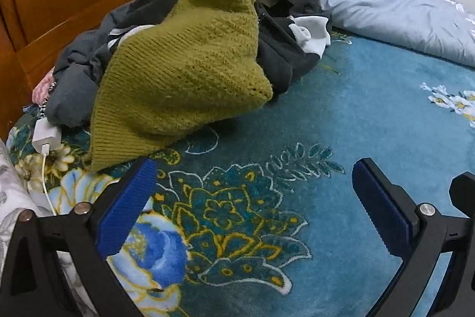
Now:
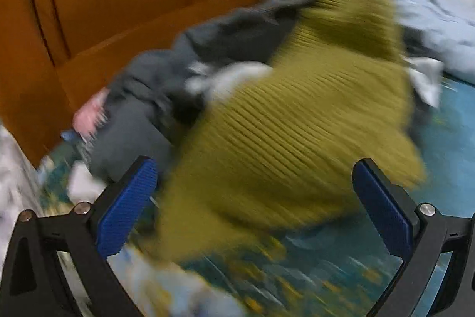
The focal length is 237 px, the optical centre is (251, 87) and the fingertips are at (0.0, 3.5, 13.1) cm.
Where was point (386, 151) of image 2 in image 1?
[232, 70]
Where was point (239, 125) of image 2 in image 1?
[127, 59]
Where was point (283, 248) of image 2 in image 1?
[179, 155]
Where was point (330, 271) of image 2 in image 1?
[214, 170]
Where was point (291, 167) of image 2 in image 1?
[164, 82]
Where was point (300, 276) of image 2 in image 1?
[191, 174]
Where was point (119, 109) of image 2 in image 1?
[65, 73]
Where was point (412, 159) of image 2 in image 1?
[258, 76]
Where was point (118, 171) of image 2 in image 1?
[66, 113]
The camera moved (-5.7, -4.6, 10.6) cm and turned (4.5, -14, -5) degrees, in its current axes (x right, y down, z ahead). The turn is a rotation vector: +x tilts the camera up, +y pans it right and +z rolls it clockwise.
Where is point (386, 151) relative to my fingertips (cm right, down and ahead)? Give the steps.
In image 1: (232, 70)
Lens distortion: too large to triangulate
Depth by eye ≈ 14.8 cm
Right of the camera ≈ 9.8 cm
Down from the camera ≈ 4.6 cm
From the fingertips = (right, down, depth) - fingertips = (9.8, 4.6, 14.8) - (0.0, 3.5, 13.1) = (9.8, 1.1, 1.7) cm
Would closing now pinch that exact spot? no
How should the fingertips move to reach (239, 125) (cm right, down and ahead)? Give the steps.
In image 1: (127, 59)
Lens distortion: too large to triangulate
Depth by eye ≈ 14.2 cm
Right of the camera = (x - centre x) × depth / focal length = (239 - 251) × 14.2 / 237 = -0.7 cm
Down from the camera = (y - centre y) × depth / focal length = (125 - 87) × 14.2 / 237 = 2.3 cm
From the fingertips = (right, down, depth) - fingertips = (-0.7, 2.3, 14.2) - (0.0, 3.5, 13.1) = (-0.7, -1.2, 1.1) cm
Would closing now pinch that exact spot? maybe
